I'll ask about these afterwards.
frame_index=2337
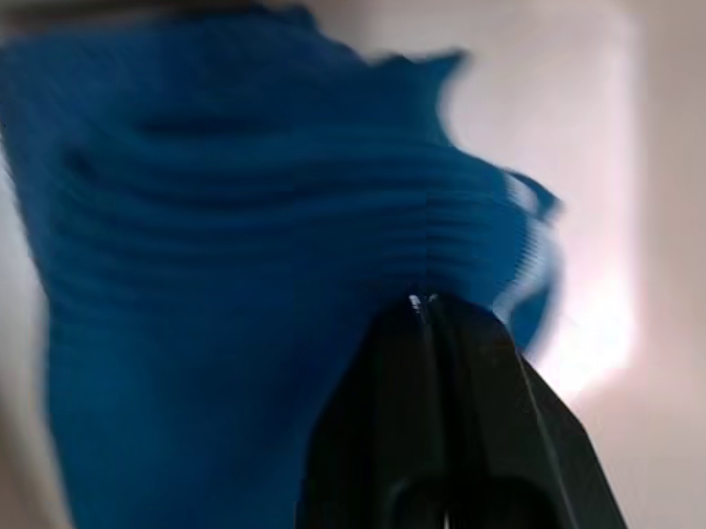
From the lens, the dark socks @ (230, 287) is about 8.9 cm away.
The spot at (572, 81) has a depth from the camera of 17.7 cm.
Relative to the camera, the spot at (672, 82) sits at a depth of 17.4 cm.
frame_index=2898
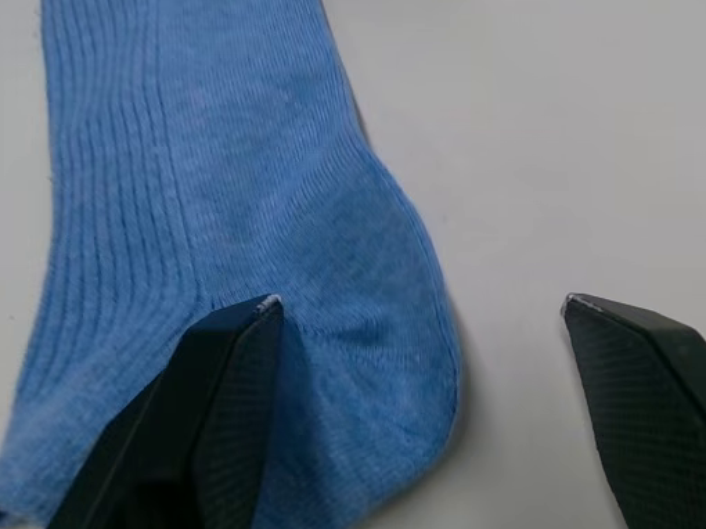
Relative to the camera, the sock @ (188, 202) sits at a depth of 11.7 cm.
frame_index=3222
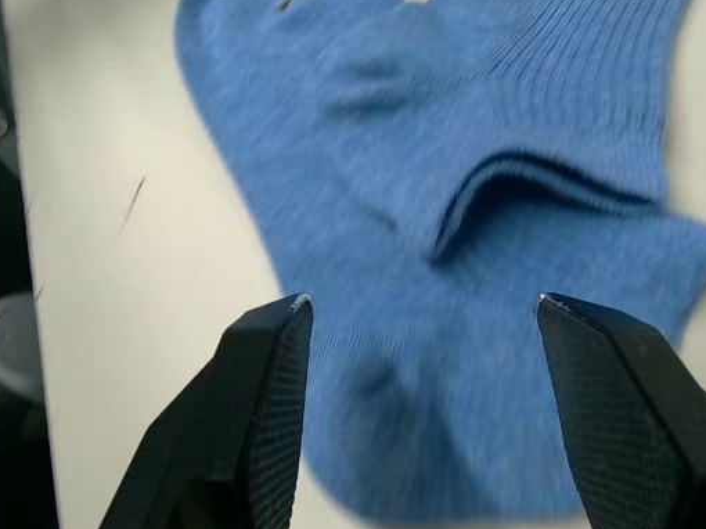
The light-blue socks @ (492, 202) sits 13.0 cm from the camera.
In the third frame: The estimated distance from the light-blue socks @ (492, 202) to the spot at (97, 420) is 12.0 cm.
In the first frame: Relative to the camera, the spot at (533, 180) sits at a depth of 18.3 cm.
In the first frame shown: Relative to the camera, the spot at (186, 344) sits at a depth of 9.1 cm.
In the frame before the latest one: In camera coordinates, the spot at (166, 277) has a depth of 10.8 cm.
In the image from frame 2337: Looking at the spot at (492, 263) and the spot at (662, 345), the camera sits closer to the spot at (492, 263).
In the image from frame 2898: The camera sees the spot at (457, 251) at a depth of 11.1 cm.
